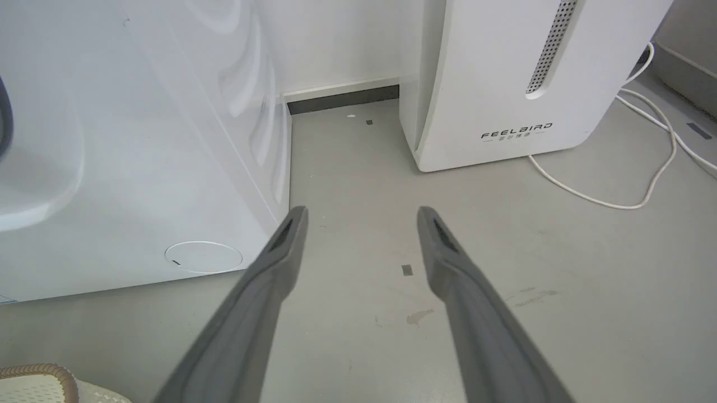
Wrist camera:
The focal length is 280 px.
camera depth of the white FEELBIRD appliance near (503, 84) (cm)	45.6
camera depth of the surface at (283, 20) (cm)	65.5
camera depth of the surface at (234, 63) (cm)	41.0
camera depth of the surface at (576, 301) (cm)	43.0
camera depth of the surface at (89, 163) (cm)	27.4
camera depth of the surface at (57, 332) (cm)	48.0
